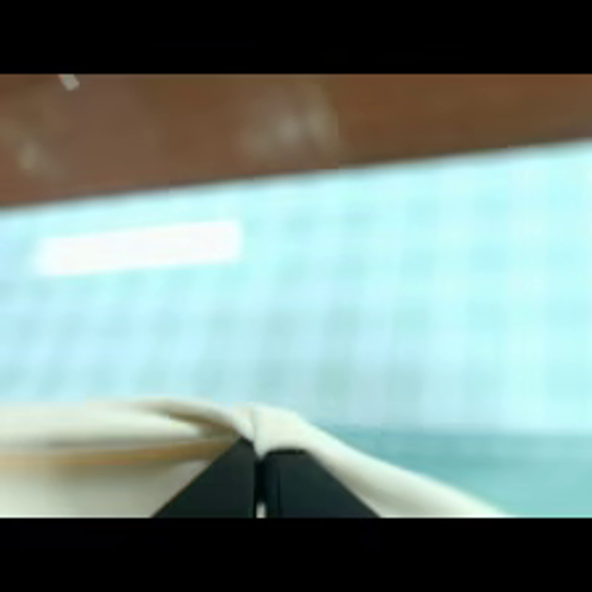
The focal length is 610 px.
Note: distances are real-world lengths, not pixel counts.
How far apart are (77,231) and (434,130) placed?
0.53 m

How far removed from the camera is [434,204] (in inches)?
28.55

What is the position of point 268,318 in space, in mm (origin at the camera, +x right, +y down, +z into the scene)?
(14, -13, 734)

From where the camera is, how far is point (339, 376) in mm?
668

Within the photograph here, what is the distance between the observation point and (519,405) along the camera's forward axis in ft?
1.93

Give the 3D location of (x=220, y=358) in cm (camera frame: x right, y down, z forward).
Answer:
(-4.4, 3.5, 73.3)

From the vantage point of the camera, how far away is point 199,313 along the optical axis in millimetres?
774

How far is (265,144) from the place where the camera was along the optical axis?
84.0cm

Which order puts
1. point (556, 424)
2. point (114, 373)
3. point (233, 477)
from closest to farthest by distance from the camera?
1. point (233, 477)
2. point (556, 424)
3. point (114, 373)

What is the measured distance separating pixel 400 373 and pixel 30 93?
0.81 m

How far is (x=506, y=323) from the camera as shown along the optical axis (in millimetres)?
628

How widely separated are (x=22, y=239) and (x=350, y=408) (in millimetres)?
606

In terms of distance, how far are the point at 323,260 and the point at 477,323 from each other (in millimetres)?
199

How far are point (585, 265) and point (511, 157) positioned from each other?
167mm

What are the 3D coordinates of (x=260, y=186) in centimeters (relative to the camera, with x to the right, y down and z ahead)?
(0.5, -19.7, 83.4)

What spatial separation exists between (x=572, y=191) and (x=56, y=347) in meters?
0.67

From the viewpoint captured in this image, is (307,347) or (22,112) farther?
(22,112)

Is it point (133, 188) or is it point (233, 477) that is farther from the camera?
point (133, 188)

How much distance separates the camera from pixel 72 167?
0.94m

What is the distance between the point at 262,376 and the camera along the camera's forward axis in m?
0.70

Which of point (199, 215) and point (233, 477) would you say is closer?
point (233, 477)

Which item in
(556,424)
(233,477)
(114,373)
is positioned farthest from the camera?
(114,373)

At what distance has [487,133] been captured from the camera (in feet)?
2.41
